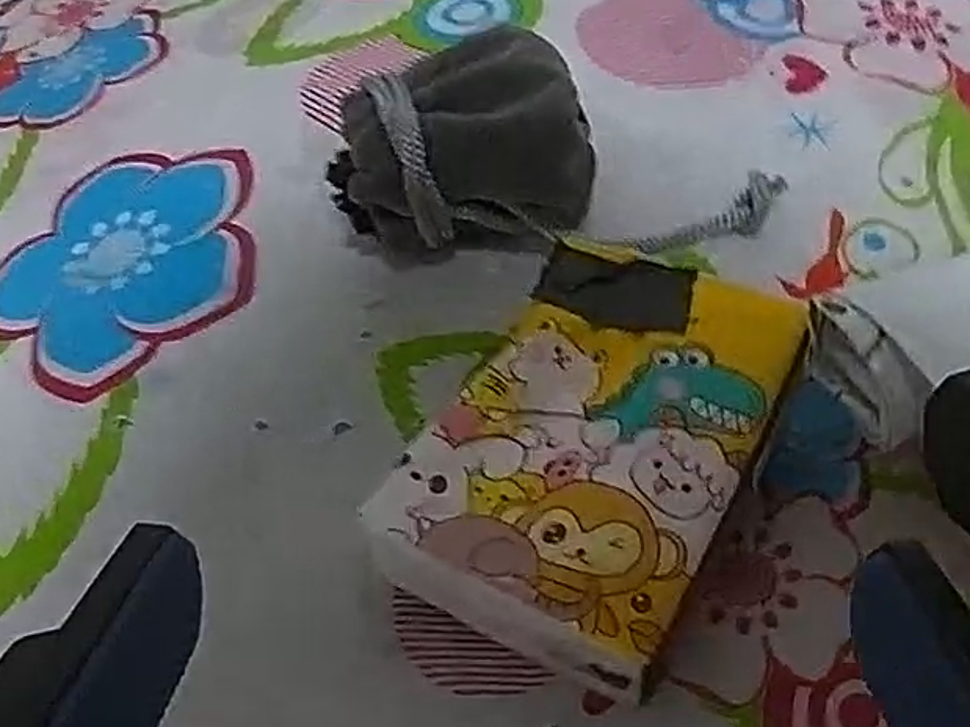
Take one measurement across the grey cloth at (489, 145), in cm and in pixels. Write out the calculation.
Real size ≈ 5.7 cm
Opposite edges: (335, 197), (584, 114)
Size in pixels = √((584 - 335)² + (197 - 114)²) = 262 px
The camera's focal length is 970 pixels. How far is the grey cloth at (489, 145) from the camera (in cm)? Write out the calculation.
Depth = focal length × real size / size in pixels = 970 × 5.7 / 262 = 21.1 cm
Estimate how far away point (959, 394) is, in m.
0.10
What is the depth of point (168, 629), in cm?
10.2
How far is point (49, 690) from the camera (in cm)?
7.8
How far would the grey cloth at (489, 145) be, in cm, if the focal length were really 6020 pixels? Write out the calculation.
Depth = focal length × real size / size in pixels = 6020 × 5.7 / 262 = 131.0 cm
